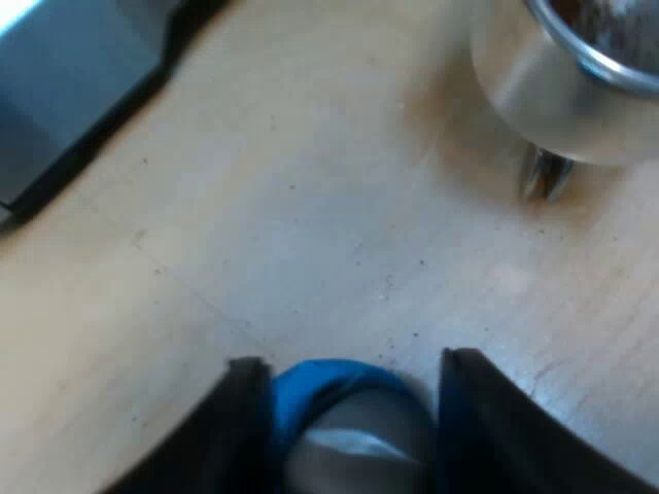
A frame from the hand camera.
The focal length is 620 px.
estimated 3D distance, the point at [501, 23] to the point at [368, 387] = 0.080 m
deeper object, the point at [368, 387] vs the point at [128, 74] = The point at [128, 74]
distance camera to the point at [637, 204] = 0.173 m
